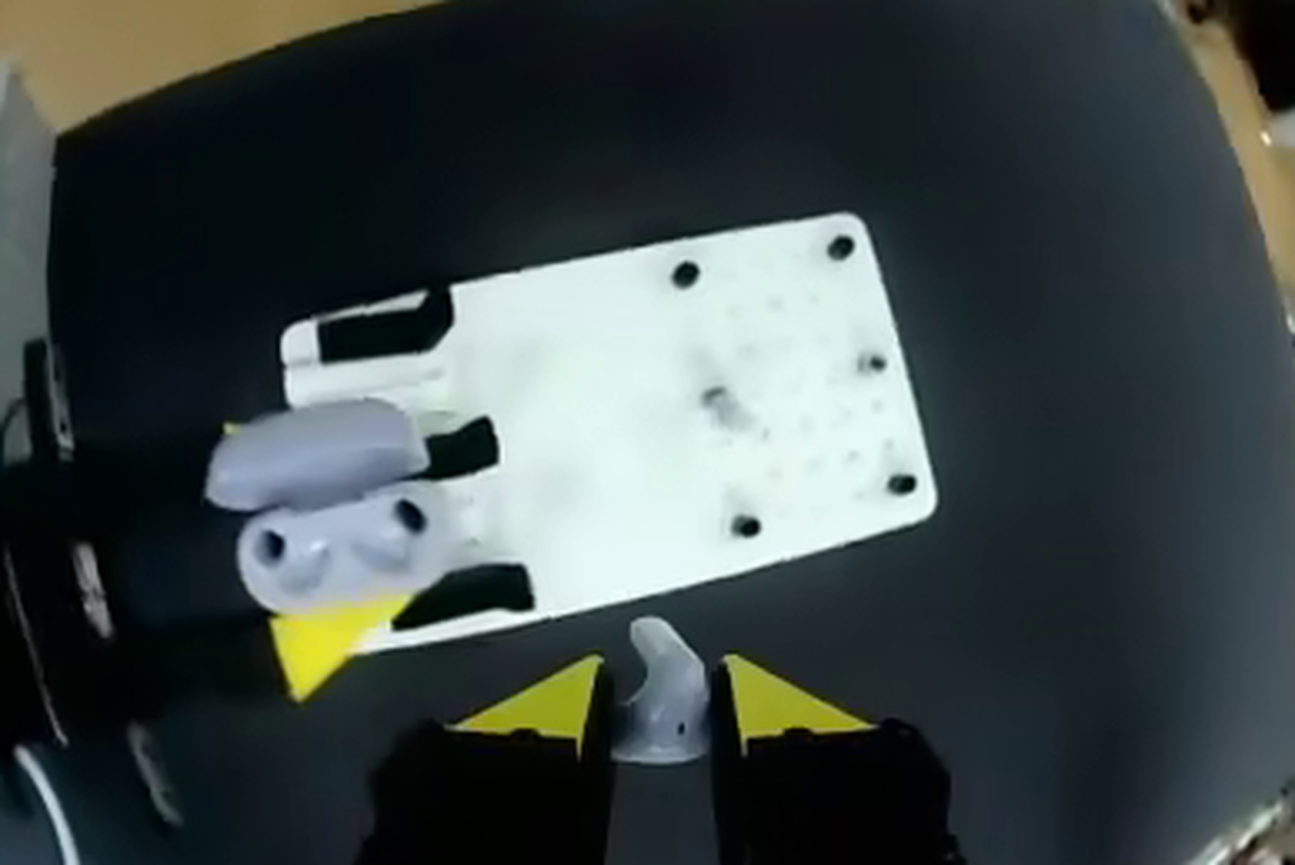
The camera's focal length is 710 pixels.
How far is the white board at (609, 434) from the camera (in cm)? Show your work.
True size ≈ 15.7 cm
Edges: (570, 266), (646, 594)
Size in the image = sqrt((646 - 570)^2 + (594 - 266)^2) = 337 px
Distance from the camera = focal length * true size / size in the image = 710 * 15.7 / 337 = 33.1 cm
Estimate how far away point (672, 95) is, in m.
0.352
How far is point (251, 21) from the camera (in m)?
1.081
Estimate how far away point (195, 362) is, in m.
0.299
